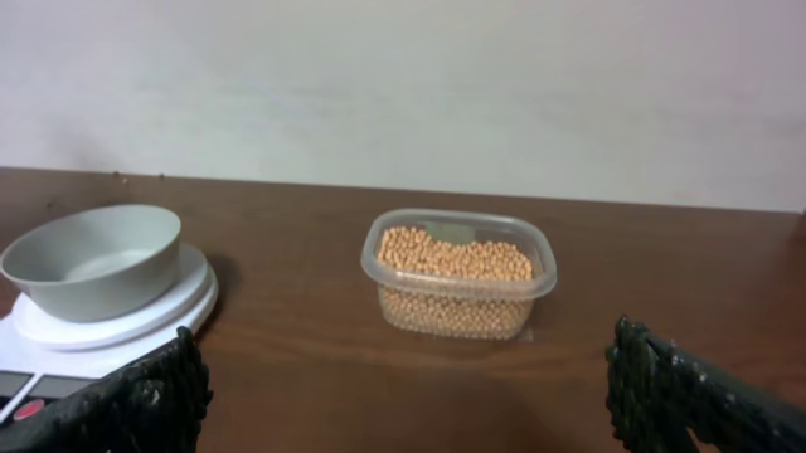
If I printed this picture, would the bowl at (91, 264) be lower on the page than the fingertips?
No

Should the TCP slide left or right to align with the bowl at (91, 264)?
Left

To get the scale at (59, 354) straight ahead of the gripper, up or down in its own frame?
Down

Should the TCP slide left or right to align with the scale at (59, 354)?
Left

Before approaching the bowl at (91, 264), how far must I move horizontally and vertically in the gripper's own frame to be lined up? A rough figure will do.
27 cm to the left / 11 cm down

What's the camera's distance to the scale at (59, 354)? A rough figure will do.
29 cm

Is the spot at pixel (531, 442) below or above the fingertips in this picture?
Below

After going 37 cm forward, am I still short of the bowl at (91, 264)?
No

